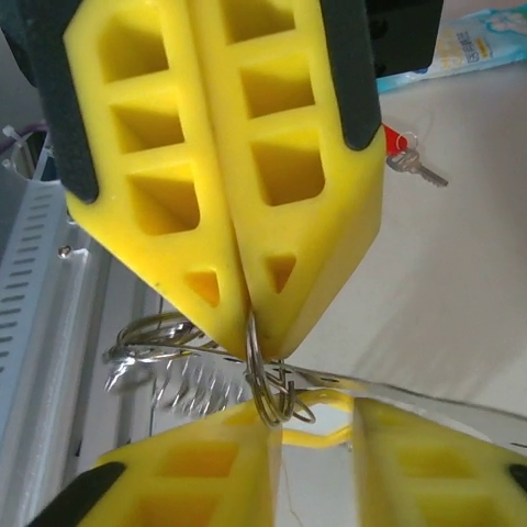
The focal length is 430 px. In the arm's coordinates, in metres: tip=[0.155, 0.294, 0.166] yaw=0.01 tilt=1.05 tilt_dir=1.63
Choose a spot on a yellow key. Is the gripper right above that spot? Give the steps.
Yellow key: pixel (342, 436)
Spot straight below the gripper: (339, 491)
Offset right in the image ≈ 0.002 m
Offset up in the image ≈ 0.027 m
Image right, in the arm's axes = (cos(yaw), sin(yaw)) = (cos(0.01), sin(0.01)) = (1.000, 0.010)
Image up, in the arm's axes = (-sin(yaw), cos(yaw)) = (-0.010, 1.000)
Move = offset right * image right + offset up * image up = 0.002 * (1.000, 0.010) + 0.027 * (-0.010, 1.000) = (0.002, 0.027) m
Target = tip + move = (0.155, 0.294) + (0.002, 0.027) = (0.157, 0.321) m
Distance to move = sqrt(0.002^2 + 0.027^2) = 0.027 m
Lined up (within 0.02 m)? 0.027 >= 0.02, so no
